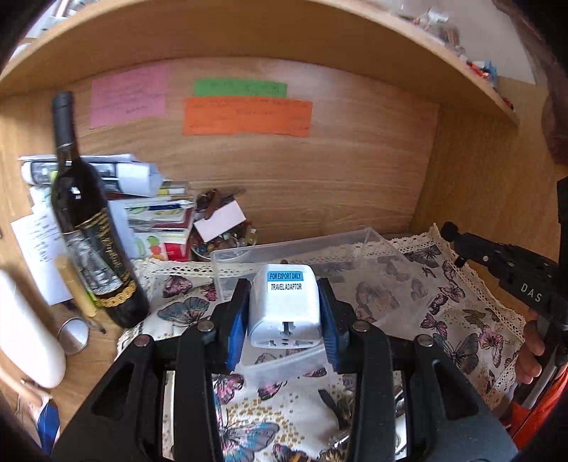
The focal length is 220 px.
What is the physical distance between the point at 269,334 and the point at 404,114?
46.0 cm

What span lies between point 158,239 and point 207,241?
0.08 meters

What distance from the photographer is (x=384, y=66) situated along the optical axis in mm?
208

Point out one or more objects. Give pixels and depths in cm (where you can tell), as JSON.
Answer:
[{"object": "white bottle", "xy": [25, 338]}, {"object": "clear plastic box", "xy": [302, 249]}, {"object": "dark wine bottle", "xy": [89, 227]}, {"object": "white travel adaptor", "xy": [284, 306], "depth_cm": 9.0}]

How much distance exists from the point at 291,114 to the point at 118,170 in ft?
0.88

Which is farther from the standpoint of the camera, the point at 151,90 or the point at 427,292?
the point at 427,292

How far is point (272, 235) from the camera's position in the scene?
0.43 metres

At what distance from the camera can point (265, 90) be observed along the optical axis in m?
0.29

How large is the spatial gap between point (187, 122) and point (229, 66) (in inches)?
4.25

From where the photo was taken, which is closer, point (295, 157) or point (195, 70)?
point (195, 70)

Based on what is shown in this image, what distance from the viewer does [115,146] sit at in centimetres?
26.4

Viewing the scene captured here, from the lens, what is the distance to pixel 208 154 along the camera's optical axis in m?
0.32

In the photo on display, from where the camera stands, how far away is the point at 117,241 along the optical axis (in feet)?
0.63

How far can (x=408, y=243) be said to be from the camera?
42.2 centimetres

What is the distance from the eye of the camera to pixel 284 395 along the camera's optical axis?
0.587 feet

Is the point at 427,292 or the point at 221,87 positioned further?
the point at 427,292

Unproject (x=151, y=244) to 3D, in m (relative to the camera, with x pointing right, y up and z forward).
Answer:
(-0.176, -0.019, 0.251)

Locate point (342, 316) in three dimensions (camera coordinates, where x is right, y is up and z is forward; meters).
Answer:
(0.024, -0.035, 0.082)
